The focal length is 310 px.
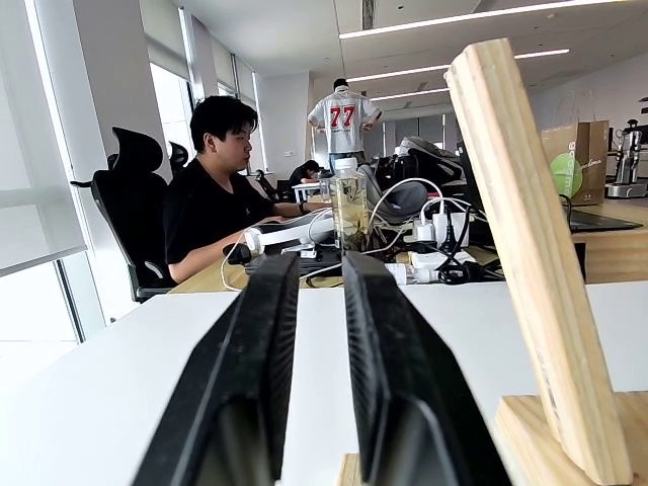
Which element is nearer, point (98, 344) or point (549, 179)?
point (549, 179)

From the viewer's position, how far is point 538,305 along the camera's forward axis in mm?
141

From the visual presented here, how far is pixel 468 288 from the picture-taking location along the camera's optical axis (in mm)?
453

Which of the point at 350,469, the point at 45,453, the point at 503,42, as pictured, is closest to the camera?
the point at 503,42

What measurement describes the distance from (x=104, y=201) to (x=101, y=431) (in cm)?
97.5

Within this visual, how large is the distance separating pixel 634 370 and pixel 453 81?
28.8cm

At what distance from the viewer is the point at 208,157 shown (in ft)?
3.48

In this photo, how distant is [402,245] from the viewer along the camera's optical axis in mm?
630

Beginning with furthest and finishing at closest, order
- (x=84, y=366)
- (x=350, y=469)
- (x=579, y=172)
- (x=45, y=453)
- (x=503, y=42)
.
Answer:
(x=579, y=172) > (x=84, y=366) > (x=45, y=453) > (x=350, y=469) > (x=503, y=42)

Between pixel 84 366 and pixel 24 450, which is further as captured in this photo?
pixel 84 366

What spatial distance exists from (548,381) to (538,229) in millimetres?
76

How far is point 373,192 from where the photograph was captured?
607mm

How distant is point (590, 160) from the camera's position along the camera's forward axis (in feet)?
3.28

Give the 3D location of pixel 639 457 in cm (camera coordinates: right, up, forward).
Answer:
(16.4, -10.7, 15.4)

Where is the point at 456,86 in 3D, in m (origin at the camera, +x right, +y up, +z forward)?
(0.065, 0.079, 0.148)

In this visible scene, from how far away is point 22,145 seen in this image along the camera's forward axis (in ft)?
4.14

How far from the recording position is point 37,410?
0.936 ft

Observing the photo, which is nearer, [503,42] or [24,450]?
[503,42]

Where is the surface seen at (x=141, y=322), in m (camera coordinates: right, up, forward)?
(-0.272, -0.108, 0.463)

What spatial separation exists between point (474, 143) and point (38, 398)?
43.7 cm

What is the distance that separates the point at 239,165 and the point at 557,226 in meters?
1.08

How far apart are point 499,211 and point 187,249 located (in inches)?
39.73

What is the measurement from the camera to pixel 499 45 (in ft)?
0.43
